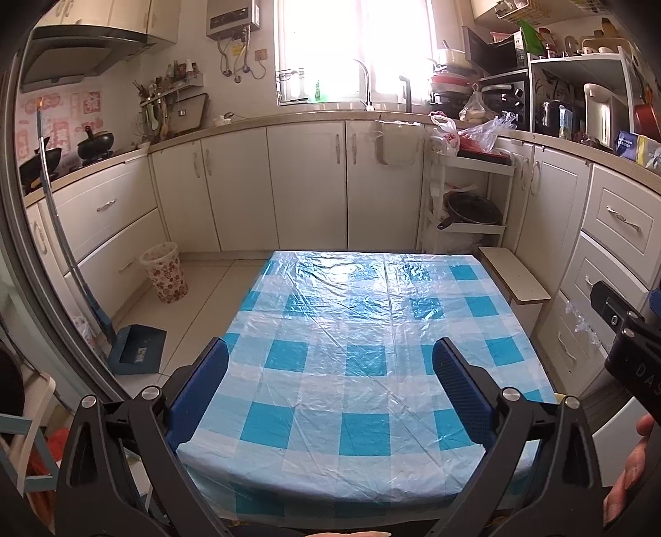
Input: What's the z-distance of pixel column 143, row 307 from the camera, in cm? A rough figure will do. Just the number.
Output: 108
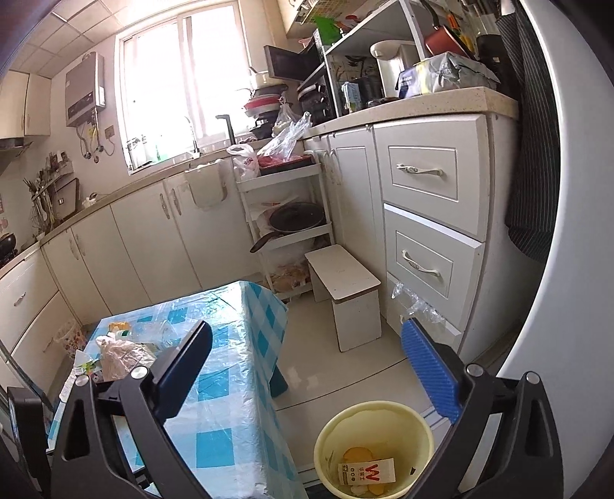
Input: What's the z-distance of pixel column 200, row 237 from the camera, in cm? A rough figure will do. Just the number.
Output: 116
